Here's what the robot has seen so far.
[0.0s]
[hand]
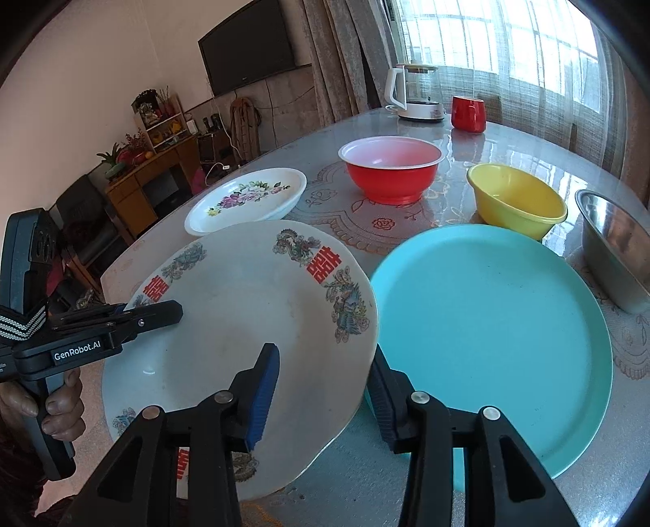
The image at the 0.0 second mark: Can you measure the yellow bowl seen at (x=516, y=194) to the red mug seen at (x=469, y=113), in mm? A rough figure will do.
347
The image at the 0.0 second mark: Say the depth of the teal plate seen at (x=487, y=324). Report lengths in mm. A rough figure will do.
136
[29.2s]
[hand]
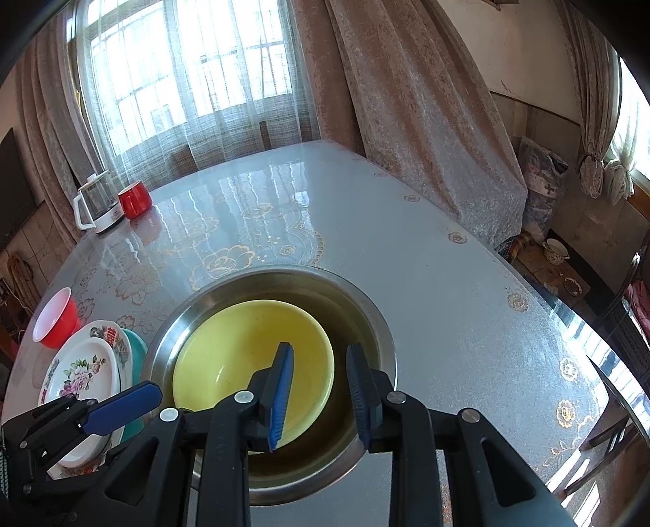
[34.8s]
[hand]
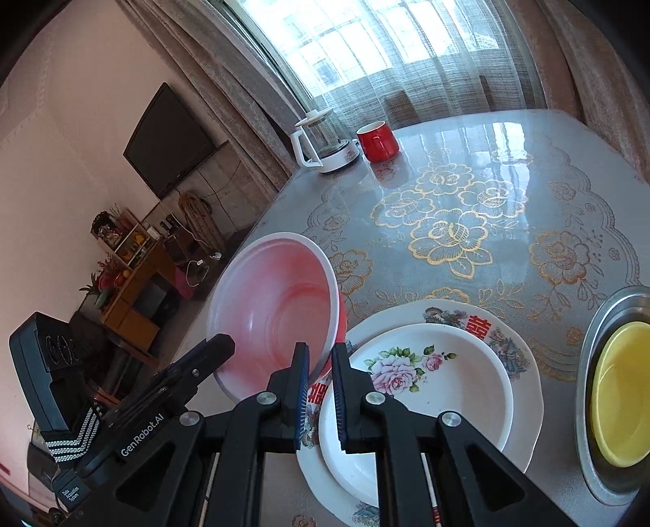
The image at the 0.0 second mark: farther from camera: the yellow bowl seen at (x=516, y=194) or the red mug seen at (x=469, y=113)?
red mug
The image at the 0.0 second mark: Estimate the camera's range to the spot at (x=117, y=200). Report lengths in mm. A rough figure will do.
1727
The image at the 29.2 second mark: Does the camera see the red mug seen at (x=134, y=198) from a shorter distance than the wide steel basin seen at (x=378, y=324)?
nope
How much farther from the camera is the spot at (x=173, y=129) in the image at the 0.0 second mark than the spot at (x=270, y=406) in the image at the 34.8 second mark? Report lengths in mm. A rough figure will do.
1992
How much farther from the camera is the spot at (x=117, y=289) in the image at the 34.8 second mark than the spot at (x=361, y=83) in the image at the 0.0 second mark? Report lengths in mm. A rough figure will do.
1280
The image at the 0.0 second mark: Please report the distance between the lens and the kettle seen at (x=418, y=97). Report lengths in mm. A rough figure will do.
470
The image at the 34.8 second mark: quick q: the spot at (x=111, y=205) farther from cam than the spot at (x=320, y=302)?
yep
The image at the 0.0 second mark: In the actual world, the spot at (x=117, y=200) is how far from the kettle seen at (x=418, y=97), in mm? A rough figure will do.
2548
